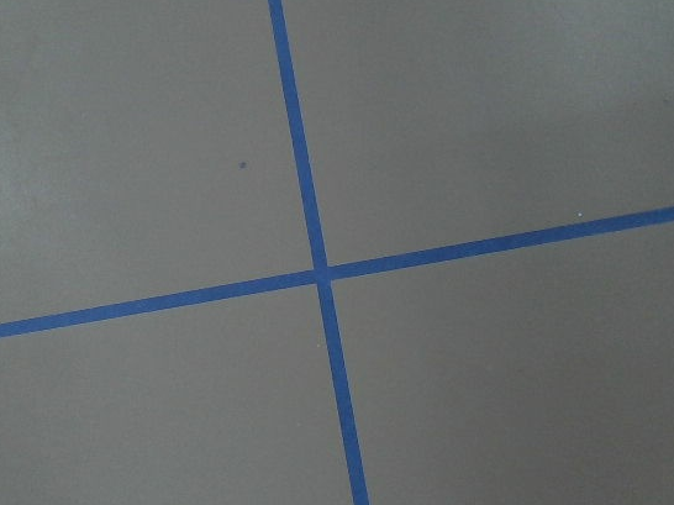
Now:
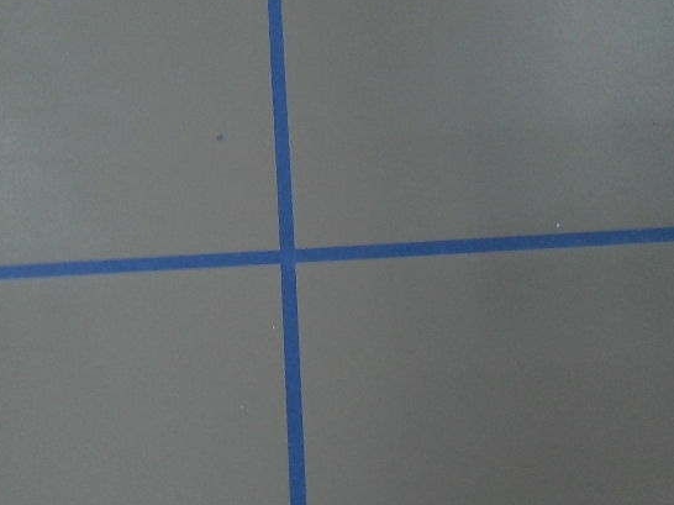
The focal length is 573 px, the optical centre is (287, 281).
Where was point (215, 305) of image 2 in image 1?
[259, 330]
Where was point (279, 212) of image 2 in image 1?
[309, 233]
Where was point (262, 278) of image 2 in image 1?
[300, 299]
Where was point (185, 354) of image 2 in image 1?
[238, 380]
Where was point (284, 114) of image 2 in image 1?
[301, 135]
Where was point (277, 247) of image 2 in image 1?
[310, 267]
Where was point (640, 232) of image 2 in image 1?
[661, 212]
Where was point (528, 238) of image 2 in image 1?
[553, 231]
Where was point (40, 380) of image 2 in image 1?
[106, 419]
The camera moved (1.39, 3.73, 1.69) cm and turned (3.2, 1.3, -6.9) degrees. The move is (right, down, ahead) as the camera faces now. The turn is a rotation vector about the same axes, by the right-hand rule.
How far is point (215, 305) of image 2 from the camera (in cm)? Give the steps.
Same point in image 1: (259, 330)
Lens distortion: small
Without the rotation = (259, 330) rotated by (-3.2, -1.3, 6.9) degrees = (238, 358)
Shift in y = 358 − 305 = 53 px
Pixels from centre = 358 − 281 = 77 px
Depth = (focal length × move down − pixels from centre × move ahead) ÷ shift = (573 × 3.73 − 77 × 1.69) ÷ 53 = (2137.29 − 130.13) ÷ 53 = 2007.16 ÷ 53 = 37.9 cm
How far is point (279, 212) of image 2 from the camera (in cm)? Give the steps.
Same point in image 1: (309, 233)
Lens distortion: small
Without the rotation = (309, 233) rotated by (-3.2, -1.3, 6.9) degrees = (300, 267)
Shift in y = 267 − 212 = 55 px
Pixels from centre = 267 − 281 = -14 px
Depth = (focal length × move down − pixels from centre × move ahead) ÷ shift = (573 × 3.73 − (-14) × 1.69) ÷ 55 = (2137.29 − (-23.66)) ÷ 55 = 2160.95 ÷ 55 = 39.3 cm
